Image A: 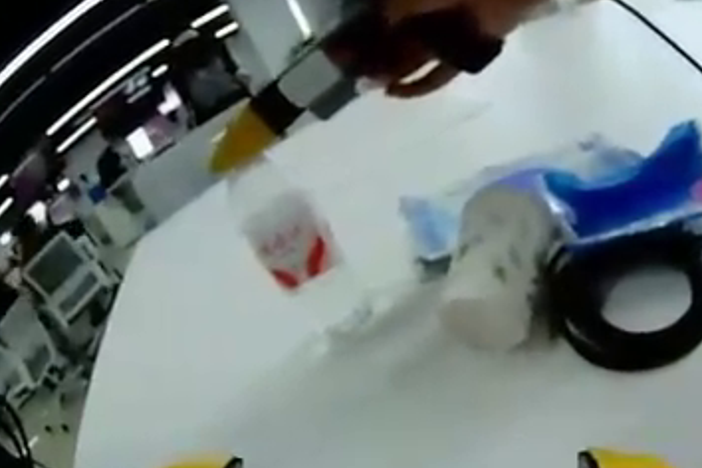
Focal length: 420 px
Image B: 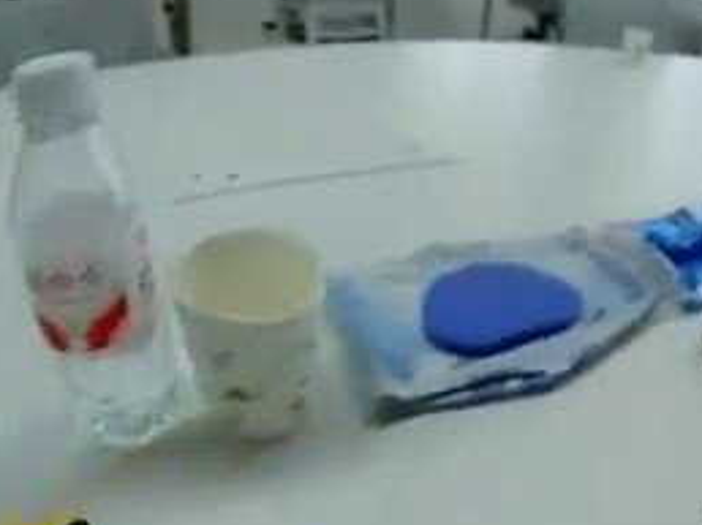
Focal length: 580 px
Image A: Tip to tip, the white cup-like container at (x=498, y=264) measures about 9.9 centimeters.
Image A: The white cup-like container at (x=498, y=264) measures 5.3 centimeters across.
